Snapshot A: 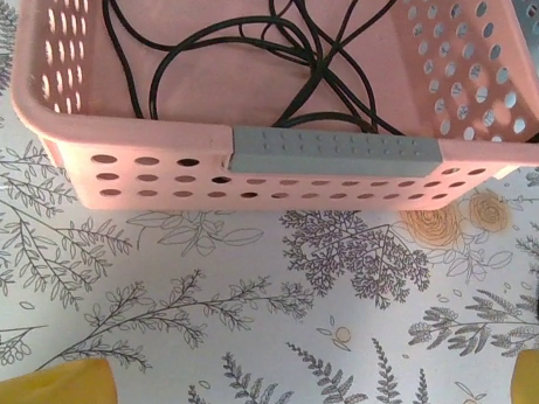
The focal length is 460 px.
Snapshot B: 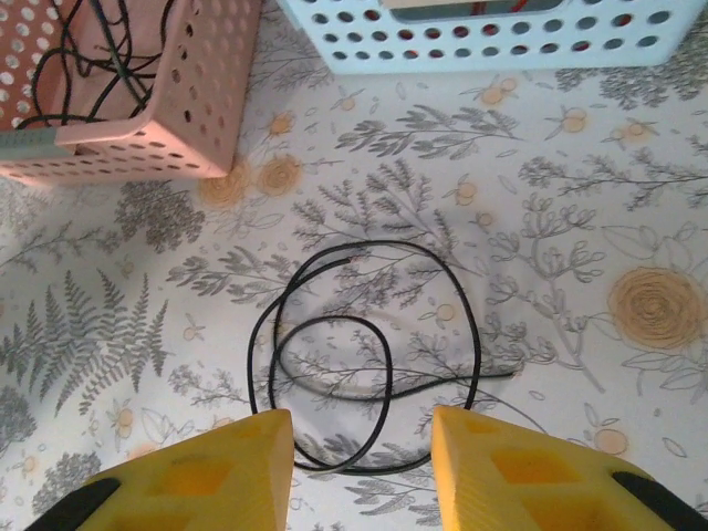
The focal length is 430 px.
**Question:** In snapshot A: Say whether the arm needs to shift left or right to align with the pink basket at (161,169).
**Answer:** left

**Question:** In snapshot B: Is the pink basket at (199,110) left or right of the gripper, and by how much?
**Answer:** 92 millimeters to the left

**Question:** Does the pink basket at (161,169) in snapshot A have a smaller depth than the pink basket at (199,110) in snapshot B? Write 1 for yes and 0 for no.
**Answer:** 1

